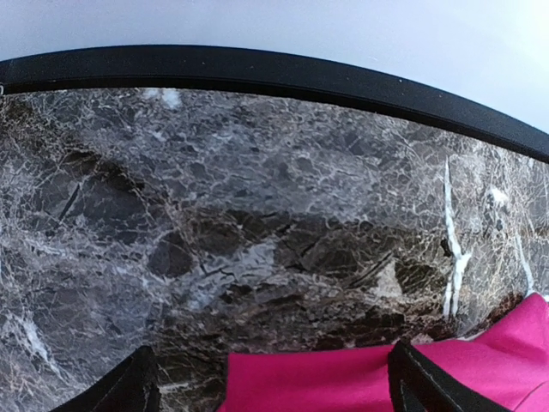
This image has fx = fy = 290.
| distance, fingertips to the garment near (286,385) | 14mm |
